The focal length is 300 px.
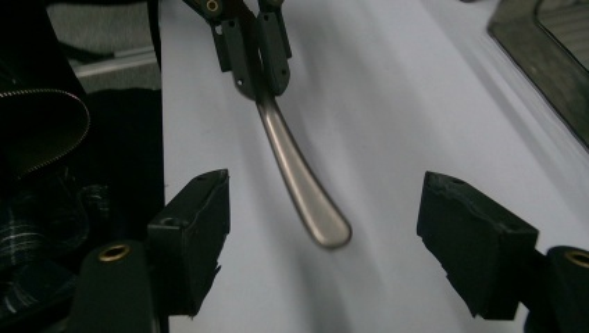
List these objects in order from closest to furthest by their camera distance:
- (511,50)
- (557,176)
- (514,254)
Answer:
1. (514,254)
2. (557,176)
3. (511,50)

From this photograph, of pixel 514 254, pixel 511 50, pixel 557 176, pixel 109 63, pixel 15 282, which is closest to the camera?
pixel 514 254

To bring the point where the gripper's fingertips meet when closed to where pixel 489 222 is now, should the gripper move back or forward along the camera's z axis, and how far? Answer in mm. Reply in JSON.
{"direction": "back", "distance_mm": 44}

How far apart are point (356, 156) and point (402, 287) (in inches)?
3.15

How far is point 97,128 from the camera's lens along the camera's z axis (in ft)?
0.997

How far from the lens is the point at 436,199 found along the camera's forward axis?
0.290ft

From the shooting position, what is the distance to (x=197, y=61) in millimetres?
242

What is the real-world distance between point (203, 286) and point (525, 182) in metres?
0.189

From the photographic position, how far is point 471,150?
0.188 metres

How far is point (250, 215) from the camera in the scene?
177 millimetres

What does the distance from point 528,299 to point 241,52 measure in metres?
0.141

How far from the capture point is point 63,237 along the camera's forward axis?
0.248m

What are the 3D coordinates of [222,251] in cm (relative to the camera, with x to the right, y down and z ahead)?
(-4.0, 4.8, 16.8)

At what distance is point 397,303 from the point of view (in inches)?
5.92

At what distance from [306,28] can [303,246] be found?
181 mm

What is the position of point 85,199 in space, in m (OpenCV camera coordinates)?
(-0.194, 0.030, 0.278)

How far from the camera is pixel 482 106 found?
20.3cm

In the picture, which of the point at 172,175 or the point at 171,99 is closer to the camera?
the point at 172,175

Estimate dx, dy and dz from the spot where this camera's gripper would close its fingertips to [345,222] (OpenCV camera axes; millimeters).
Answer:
(19, 25, 55)

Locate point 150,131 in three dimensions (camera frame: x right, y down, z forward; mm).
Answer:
(-150, -37, 314)

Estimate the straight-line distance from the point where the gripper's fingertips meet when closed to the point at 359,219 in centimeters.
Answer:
7.0

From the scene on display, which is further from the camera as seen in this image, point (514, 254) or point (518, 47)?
point (518, 47)

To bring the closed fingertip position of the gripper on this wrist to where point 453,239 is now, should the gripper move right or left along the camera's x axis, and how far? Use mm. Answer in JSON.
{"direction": "right", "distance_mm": 34}

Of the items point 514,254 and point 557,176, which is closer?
point 514,254

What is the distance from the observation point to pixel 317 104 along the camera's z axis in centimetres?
21.3

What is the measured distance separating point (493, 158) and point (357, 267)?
10.9 centimetres

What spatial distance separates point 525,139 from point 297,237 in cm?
15.6
